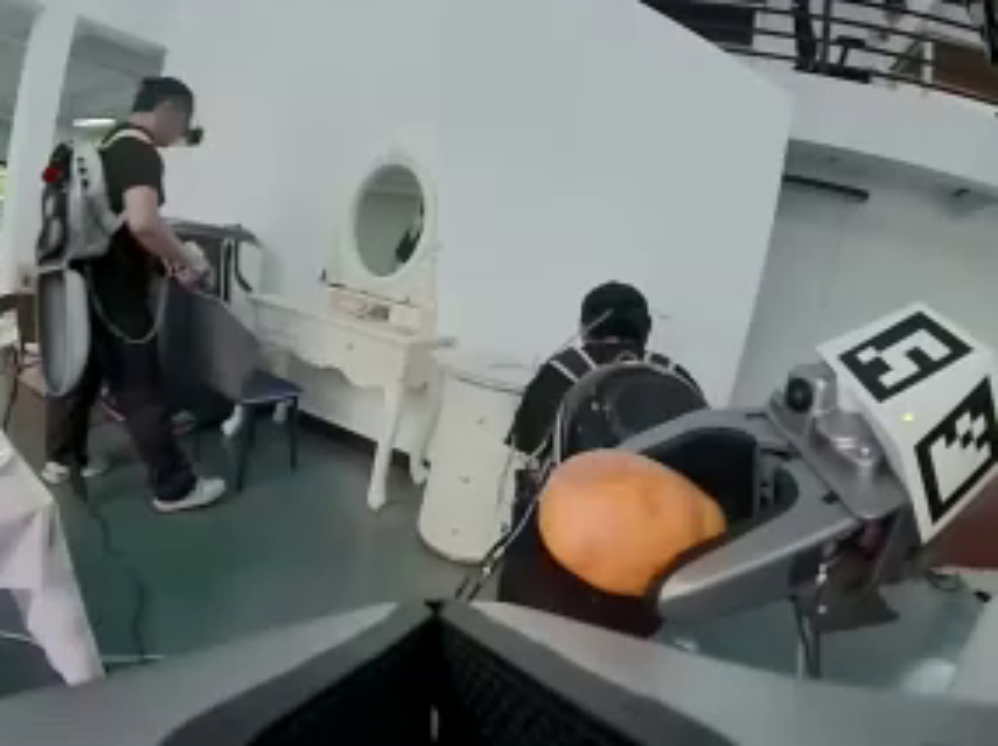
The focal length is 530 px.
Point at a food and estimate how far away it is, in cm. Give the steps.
Location: (621, 516)
Edges: (555, 476), (678, 557)
Span in pixels = √((678 − 555)² + (557 − 476)²) = 147 px
True span ≈ 6.2 cm
Depth = focal length × true span ÷ span in pixels = 530 × 6.2 ÷ 147 = 22.4 cm
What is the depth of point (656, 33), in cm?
200.0
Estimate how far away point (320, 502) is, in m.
2.230
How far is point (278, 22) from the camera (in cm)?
293.9
